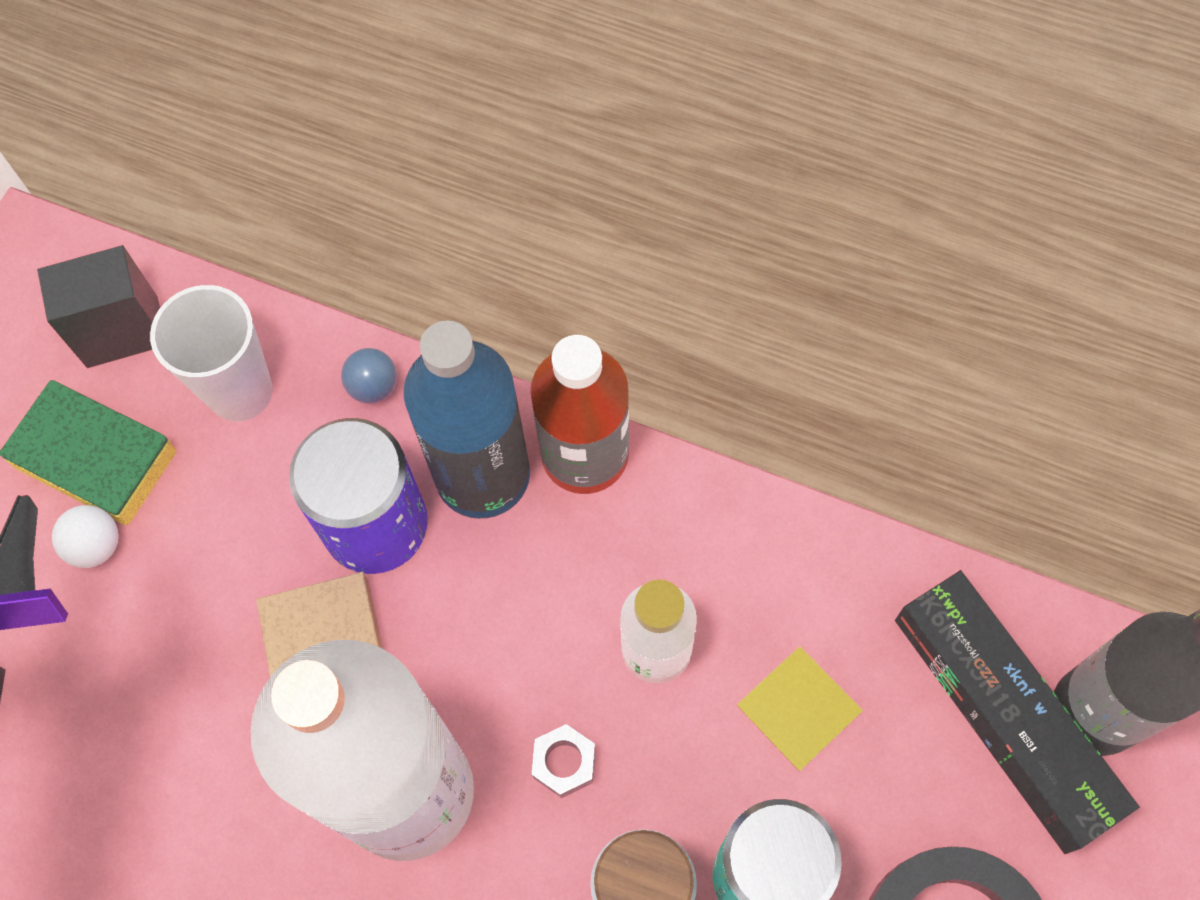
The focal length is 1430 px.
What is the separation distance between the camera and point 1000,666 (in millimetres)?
918

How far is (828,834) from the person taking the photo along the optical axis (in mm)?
802

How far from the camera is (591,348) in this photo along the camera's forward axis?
2.860 ft

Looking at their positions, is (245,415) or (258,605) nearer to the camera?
(258,605)

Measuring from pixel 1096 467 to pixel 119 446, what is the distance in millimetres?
1341

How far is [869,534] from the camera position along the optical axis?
0.99 meters

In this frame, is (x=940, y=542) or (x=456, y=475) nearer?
(x=456, y=475)

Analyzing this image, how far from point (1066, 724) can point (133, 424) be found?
656mm

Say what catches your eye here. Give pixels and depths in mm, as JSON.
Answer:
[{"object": "bottle", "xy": [467, 422], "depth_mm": 857}, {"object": "ball", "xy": [368, 375], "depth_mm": 1003}]

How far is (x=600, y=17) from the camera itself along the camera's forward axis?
218.1 centimetres

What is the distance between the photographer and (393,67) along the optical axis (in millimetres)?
2155

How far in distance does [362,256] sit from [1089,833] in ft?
4.65

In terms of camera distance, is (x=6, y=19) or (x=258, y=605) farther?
(x=6, y=19)

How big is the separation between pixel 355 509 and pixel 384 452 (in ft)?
0.14

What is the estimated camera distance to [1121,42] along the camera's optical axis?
2.14m

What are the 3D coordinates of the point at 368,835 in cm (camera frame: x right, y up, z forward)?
(-12.6, -21.1, 78.4)

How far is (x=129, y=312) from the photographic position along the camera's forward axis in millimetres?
1000

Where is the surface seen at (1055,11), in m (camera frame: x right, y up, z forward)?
(0.688, 0.662, 2.167)
